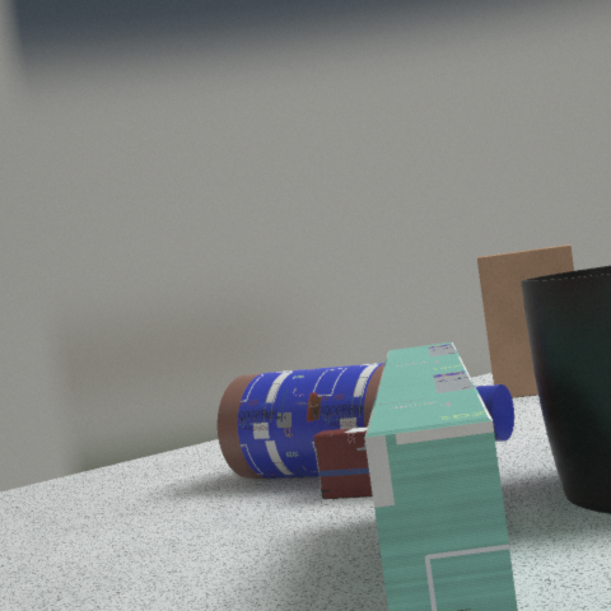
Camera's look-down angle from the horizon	2 degrees
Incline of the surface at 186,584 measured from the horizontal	0 degrees
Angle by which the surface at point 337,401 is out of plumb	30 degrees
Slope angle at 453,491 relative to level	90 degrees
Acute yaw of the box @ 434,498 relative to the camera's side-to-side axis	84 degrees
